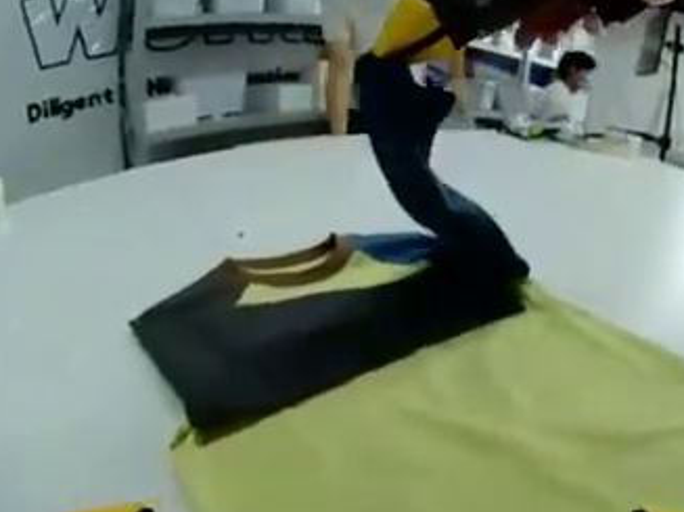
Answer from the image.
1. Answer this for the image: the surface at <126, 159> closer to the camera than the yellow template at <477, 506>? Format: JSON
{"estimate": false}
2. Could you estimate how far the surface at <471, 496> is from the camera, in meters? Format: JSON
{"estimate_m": 0.198}
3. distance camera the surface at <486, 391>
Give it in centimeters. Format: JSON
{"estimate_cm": 27.5}
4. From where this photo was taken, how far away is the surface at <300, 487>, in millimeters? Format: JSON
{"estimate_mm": 208}
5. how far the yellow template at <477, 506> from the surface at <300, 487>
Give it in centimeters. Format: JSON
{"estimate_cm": 9.3}
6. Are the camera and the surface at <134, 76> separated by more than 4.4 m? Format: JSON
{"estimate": false}
